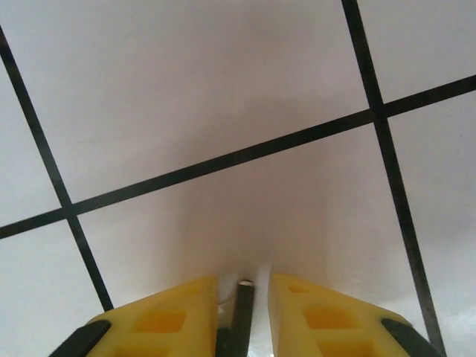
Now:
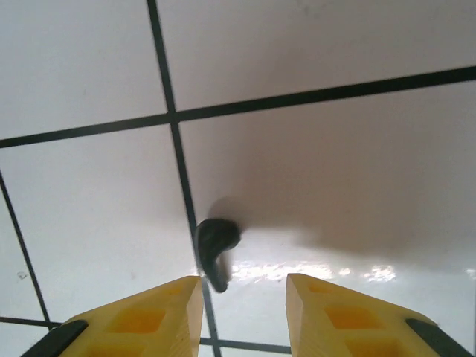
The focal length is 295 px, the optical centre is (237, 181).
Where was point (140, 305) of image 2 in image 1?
on the gripper
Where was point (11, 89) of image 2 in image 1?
out of view
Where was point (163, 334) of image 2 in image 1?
on the gripper
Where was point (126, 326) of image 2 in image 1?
on the gripper
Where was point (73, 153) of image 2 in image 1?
out of view
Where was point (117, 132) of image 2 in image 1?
out of view
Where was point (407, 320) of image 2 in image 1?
on the gripper
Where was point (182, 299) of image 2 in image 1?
on the gripper
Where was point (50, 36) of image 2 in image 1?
out of view
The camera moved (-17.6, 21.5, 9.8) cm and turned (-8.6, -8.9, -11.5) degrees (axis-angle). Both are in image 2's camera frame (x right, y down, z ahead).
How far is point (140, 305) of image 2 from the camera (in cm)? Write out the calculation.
In image 1: it moves with the camera, so can't triangulate
Depth: about 7.1 cm
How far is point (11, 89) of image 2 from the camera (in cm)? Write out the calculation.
In image 1: out of view, so can't triangulate
Depth: about 12.6 cm
